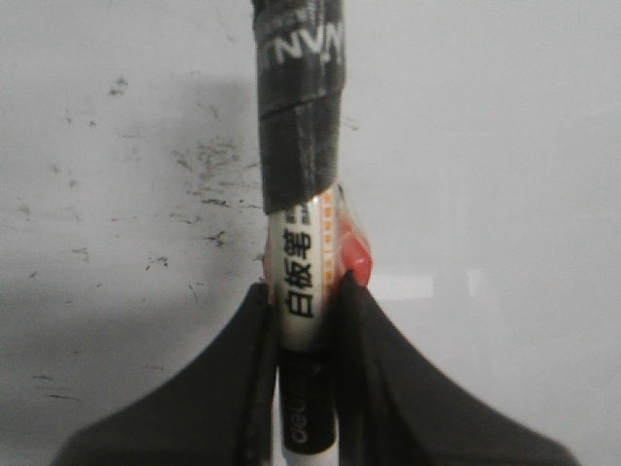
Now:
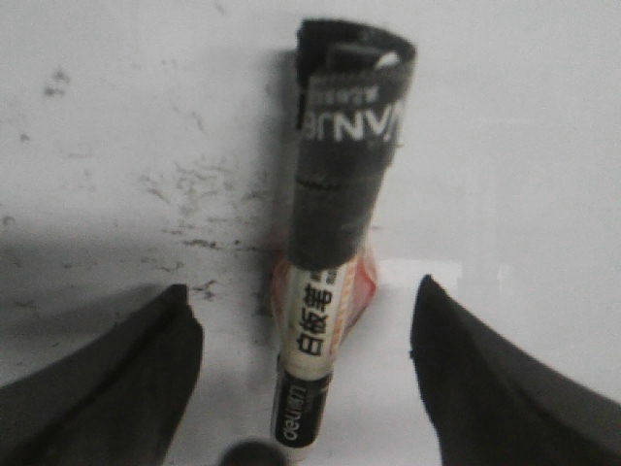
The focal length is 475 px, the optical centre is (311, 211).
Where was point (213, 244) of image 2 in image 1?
[224, 202]
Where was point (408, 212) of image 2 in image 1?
[363, 177]
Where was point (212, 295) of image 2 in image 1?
[223, 243]
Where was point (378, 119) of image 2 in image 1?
moved
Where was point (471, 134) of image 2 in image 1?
[403, 120]
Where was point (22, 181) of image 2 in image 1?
[88, 155]
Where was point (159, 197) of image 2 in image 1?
[185, 167]
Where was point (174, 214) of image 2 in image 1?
[195, 179]
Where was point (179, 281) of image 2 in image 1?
[198, 231]
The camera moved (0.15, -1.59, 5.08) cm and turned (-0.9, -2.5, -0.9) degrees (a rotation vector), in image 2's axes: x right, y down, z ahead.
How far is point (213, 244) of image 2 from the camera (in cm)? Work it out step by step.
Match in image 1: (224, 202)
Lens distortion: small
Without the rotation = (224, 202) rotated by (0.9, 2.5, 0.9) degrees = (245, 193)
Disparity in y = 193 − 244 = -51 px
Pixels from centre = 193 − 211 = -18 px
Depth = (focal length × move down − pixels from centre × move ahead) ÷ disparity = (475 × (-1.59) − (-18) × 5.08) ÷ (-51) = (-755.25 − (-91.44)) ÷ (-51) = -663.81 ÷ (-51) = 13.0 cm
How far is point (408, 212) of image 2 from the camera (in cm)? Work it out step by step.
Match in image 1: (363, 177)
Lens distortion: small
Without the rotation = (363, 177) rotated by (0.9, 2.5, 0.9) degrees = (385, 170)
Disparity in y = 170 − 212 = -42 px
Pixels from centre = 170 − 211 = -41 px
Depth = (focal length × move down − pixels from centre × move ahead) ÷ disparity = (475 × (-1.59) − (-41) × 5.08) ÷ (-42) = (-755.25 − (-208.28)) ÷ (-42) = -546.97 ÷ (-42) = 13.0 cm
